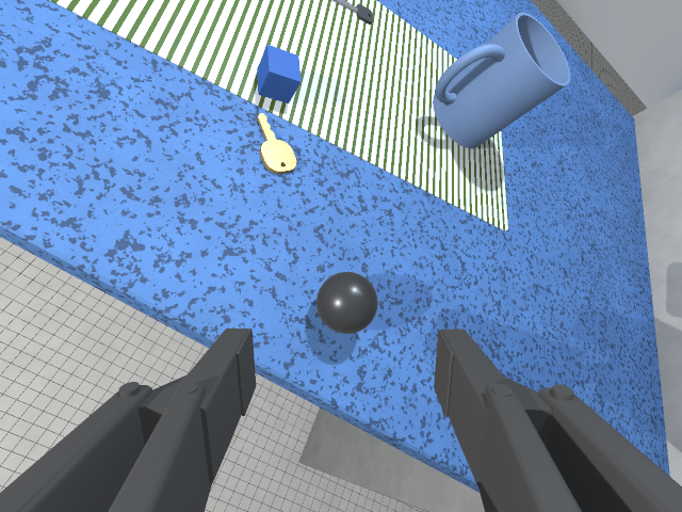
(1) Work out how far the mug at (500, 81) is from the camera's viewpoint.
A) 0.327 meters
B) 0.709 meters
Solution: A)
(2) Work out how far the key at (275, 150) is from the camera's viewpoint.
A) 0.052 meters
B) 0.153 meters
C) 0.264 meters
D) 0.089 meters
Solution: C)
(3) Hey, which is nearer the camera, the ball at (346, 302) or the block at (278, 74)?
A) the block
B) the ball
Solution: B)
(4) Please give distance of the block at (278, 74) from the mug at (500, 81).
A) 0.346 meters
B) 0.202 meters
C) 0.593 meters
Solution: B)
